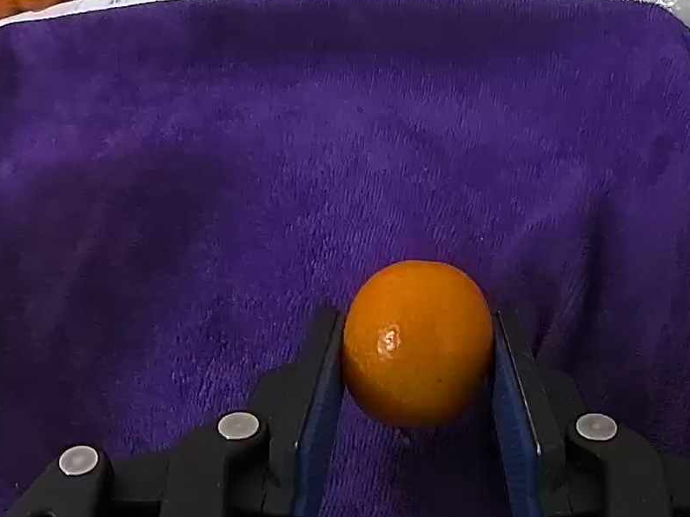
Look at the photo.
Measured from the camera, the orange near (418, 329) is 99 millimetres away.
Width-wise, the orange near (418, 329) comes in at 30 millimetres.
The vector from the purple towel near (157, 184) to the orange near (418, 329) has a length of 133 millimetres.
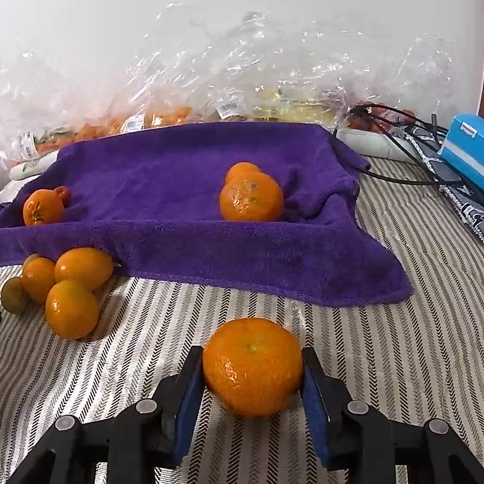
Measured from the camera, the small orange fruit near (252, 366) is 97 millimetres away.
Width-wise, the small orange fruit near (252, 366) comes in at 38 millimetres.
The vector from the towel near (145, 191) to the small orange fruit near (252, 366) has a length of 215 millimetres.
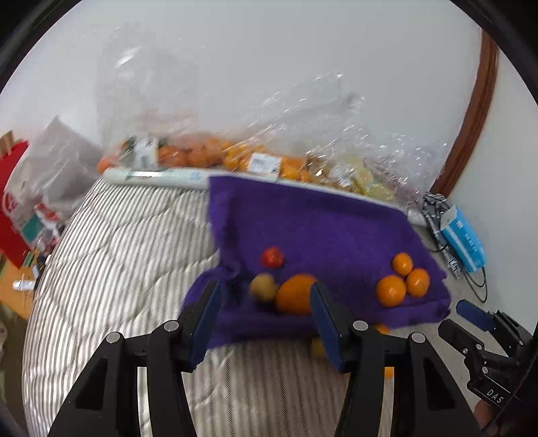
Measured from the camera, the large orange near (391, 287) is 213 millimetres away.
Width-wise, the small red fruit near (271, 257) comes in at 24 millimetres.
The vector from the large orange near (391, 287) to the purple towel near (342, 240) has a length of 104 millimetres.
